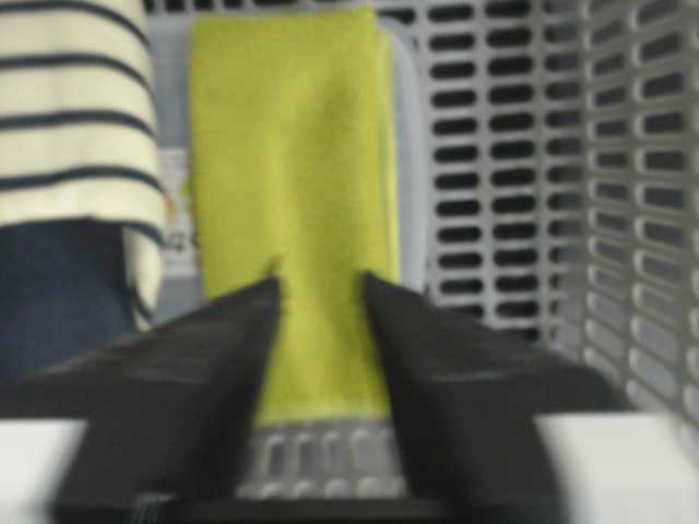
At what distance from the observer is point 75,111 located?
22.6 centimetres

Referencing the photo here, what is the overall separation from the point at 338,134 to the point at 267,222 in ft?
0.140

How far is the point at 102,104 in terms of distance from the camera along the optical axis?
22.8 centimetres

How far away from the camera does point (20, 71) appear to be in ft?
0.734

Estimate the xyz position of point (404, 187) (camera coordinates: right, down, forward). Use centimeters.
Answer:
(2.8, -2.9, 29.0)

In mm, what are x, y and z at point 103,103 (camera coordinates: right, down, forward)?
(-77, -51, 229)

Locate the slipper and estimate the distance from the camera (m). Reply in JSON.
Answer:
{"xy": [71, 120], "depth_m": 0.225}

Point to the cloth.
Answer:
(289, 142)

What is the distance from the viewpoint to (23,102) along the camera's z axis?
22.3 cm

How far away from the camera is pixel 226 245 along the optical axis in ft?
0.876

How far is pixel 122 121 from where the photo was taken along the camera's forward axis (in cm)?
23.2

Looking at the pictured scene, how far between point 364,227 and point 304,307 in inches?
1.53

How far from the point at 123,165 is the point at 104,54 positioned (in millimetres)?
38

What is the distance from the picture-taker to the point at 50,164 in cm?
22.3

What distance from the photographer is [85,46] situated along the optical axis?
229mm

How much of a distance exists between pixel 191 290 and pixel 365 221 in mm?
80
